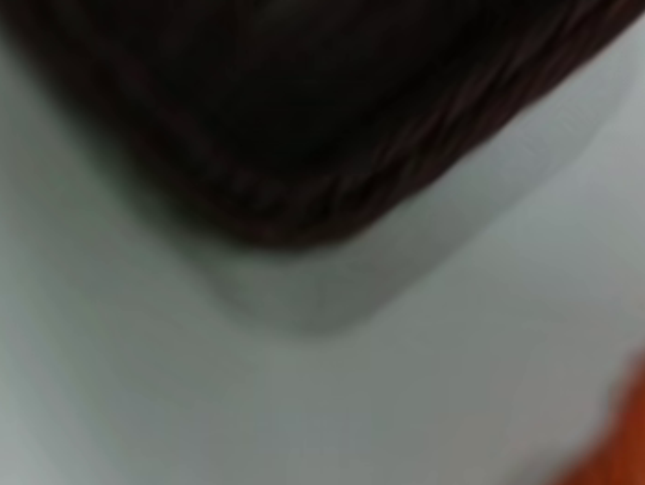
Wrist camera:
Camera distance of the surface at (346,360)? Approx. 34.2 cm
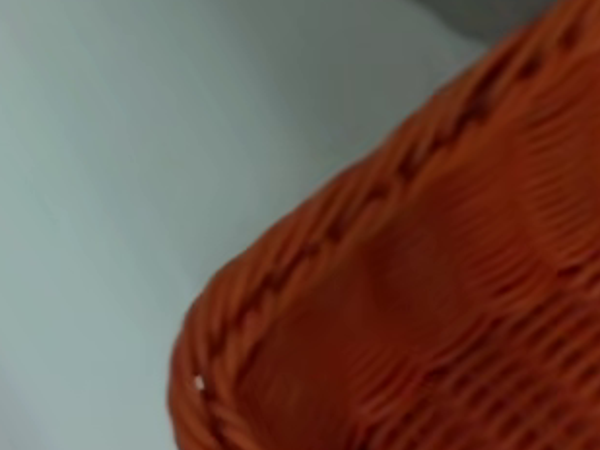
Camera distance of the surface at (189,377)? Approx. 22.3 cm
